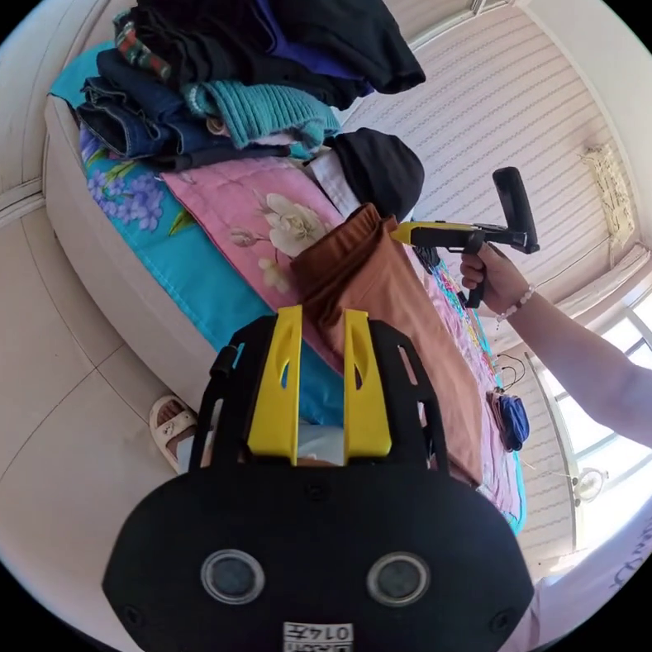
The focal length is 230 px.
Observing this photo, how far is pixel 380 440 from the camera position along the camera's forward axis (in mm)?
66

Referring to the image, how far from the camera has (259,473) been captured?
0.051m

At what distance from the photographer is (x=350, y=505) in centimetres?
4.6

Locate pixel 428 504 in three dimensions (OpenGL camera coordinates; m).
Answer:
(0.025, -0.045, -0.045)

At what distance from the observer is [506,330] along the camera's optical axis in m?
2.275

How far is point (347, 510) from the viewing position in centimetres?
4.5

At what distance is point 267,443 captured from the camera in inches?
2.53

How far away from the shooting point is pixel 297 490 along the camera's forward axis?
0.160 feet

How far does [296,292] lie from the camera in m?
0.309

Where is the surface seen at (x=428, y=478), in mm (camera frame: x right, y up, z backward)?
(26, -40, -50)

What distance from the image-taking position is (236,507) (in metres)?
0.044

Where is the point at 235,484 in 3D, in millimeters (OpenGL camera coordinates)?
(-23, -40, -49)
